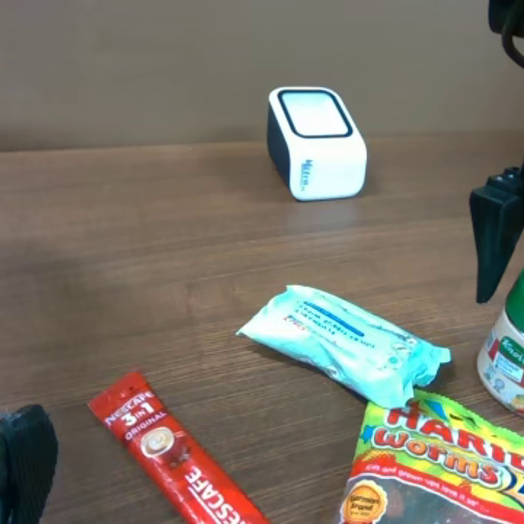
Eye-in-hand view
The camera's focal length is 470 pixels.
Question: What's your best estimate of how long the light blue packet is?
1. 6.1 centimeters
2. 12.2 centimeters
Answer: 2

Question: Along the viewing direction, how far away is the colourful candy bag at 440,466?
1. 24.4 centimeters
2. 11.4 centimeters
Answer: 1

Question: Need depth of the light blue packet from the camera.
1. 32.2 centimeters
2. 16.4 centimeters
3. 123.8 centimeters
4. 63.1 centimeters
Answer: 1

